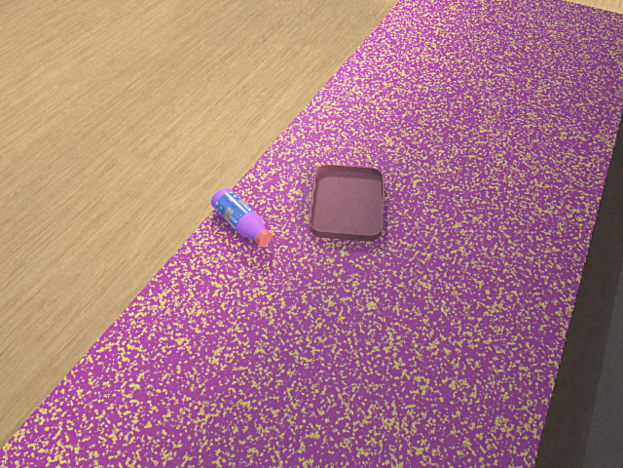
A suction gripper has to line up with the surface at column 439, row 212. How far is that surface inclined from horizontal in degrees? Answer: 0 deg.
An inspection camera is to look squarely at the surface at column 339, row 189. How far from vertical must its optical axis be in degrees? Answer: 0 deg.
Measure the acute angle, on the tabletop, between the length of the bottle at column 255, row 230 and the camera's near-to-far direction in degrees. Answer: 42 deg.
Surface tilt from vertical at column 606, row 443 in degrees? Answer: 0 deg.
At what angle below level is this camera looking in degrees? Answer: 54 deg.
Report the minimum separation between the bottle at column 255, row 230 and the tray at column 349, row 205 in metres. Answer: 0.07 m.
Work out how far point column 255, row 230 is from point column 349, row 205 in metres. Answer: 0.20 m.
